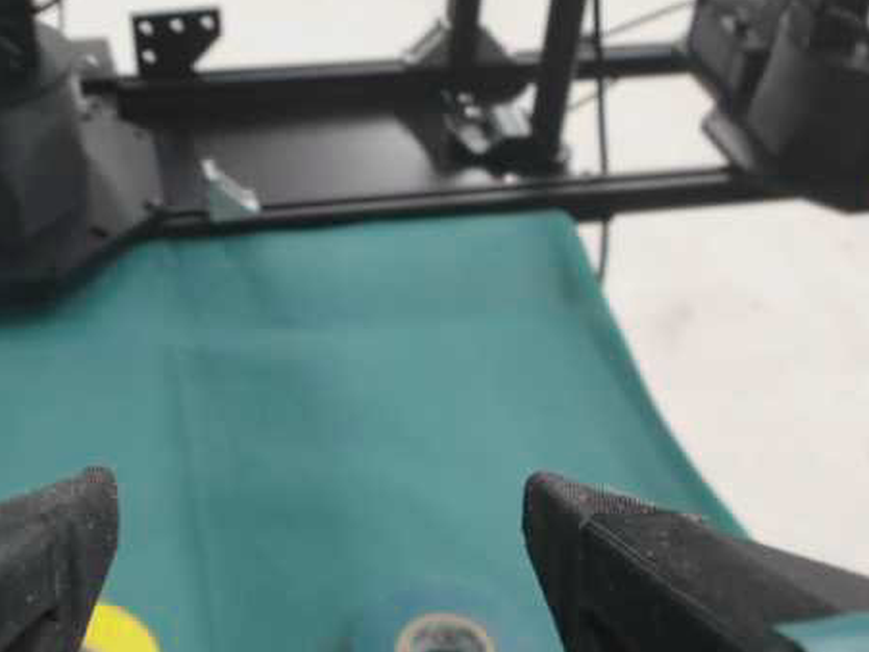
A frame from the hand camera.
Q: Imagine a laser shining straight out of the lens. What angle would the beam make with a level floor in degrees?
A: 36°
